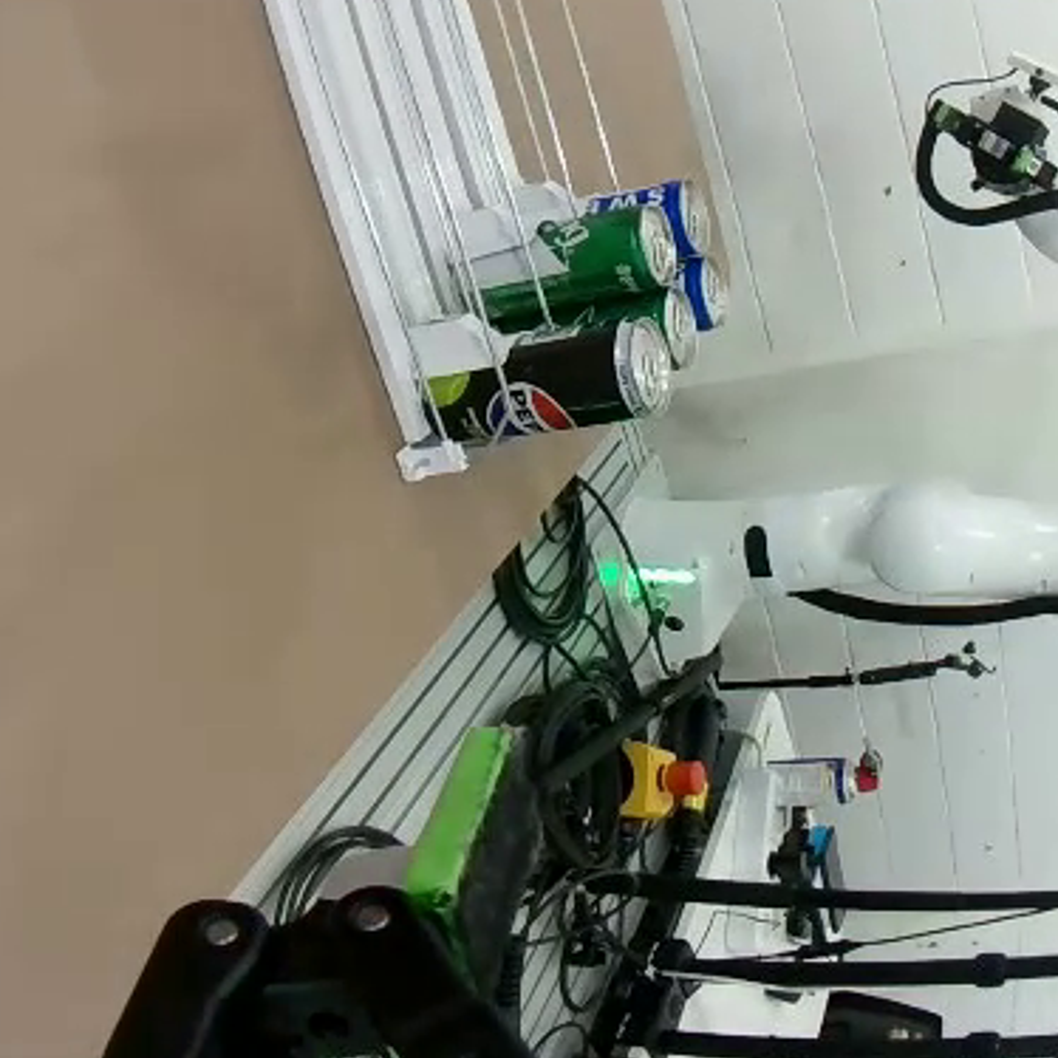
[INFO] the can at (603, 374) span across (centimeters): 5.2
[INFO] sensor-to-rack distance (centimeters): 58.2
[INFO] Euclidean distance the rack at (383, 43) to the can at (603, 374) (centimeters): 25.4
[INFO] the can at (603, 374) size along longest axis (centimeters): 13.5
